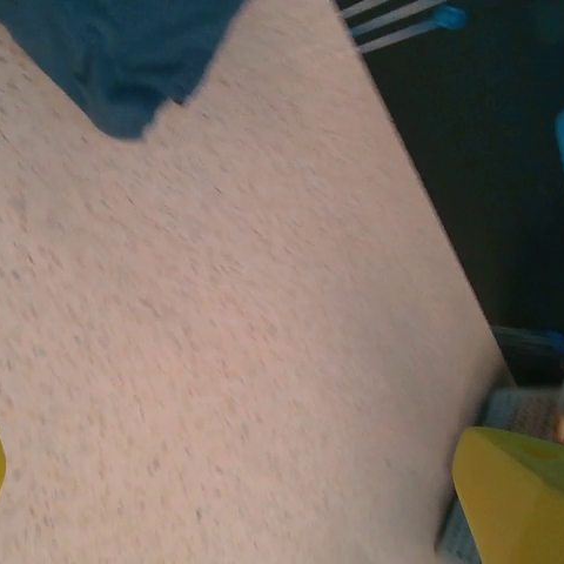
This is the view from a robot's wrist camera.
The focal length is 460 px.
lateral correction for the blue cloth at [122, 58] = left
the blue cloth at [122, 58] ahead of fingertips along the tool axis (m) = 0.214
